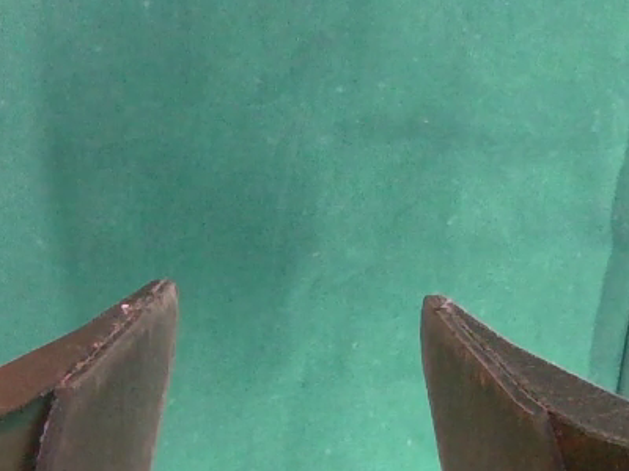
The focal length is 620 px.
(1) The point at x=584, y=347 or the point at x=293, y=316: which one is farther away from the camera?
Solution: The point at x=584, y=347.
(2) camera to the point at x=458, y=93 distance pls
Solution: 7.6 in.
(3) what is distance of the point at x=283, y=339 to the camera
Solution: 7.7 in.
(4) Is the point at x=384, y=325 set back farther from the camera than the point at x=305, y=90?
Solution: Yep.
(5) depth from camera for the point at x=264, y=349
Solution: 7.7 in.
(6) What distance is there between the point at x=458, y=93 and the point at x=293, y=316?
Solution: 3.4 in.
